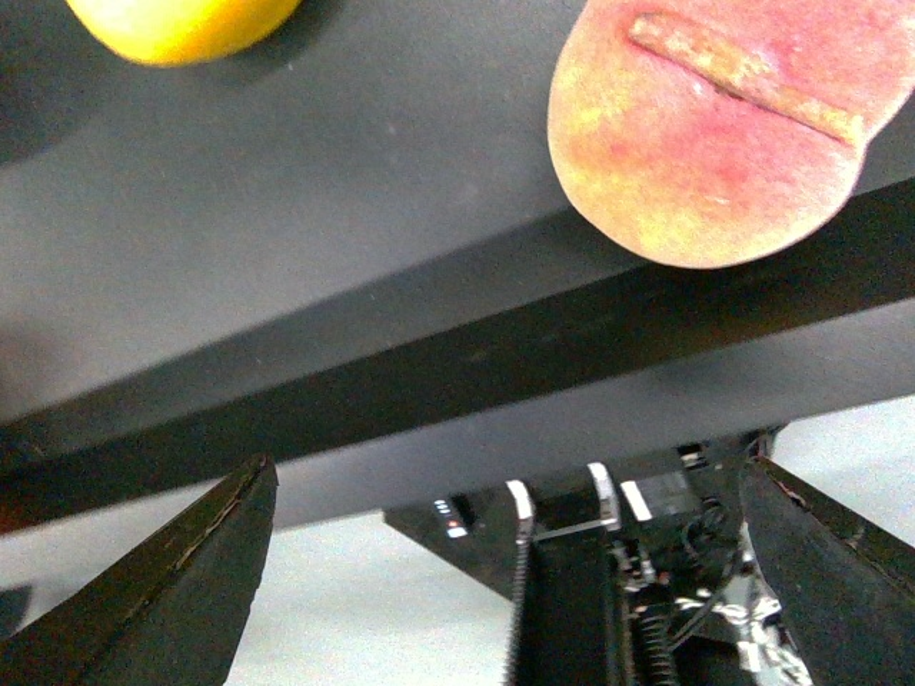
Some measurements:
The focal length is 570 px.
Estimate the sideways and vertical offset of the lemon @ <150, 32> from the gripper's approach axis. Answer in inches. left: 3.7 in, up: 2.7 in
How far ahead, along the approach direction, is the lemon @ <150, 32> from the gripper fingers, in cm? 10.4 cm
